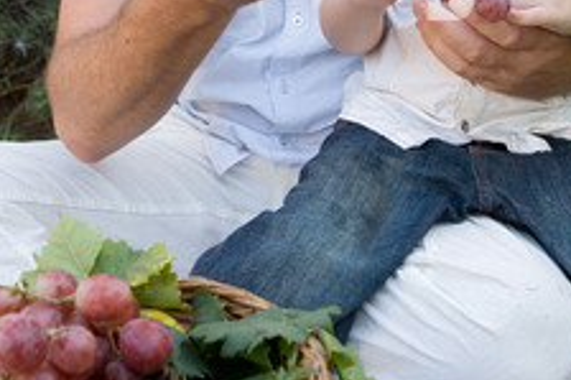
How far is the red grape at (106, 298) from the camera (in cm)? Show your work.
Opposite edges: (73, 303), (138, 303)
Actual size ≈ 3.4 cm
Apparent size = 138 − 73 = 65 px
Focal length ≈ 1870 px
Distance from the camera = focal length × actual size / apparent size = 1870 × 3.4 / 65 = 97.8 cm
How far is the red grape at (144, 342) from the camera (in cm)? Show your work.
Opposite edges: (145, 316), (145, 376)
Actual size ≈ 3.1 cm
Apparent size = 376 − 316 = 60 px
Distance from the camera = focal length × actual size / apparent size = 1870 × 3.1 / 60 = 96.6 cm
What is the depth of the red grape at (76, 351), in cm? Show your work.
Opposite edges: (73, 324), (73, 377)
Actual size ≈ 2.7 cm
Apparent size = 377 − 324 = 53 px
Distance from the camera = focal length × actual size / apparent size = 1870 × 2.7 / 53 = 95.3 cm
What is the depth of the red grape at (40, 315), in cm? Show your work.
Opposite edges: (30, 302), (60, 325)
Actual size ≈ 1.9 cm
Apparent size = √((60 − 30)² + (325 − 302)²) = 38 px
Distance from the camera = focal length × actual size / apparent size = 1870 × 1.9 / 38 = 93.5 cm
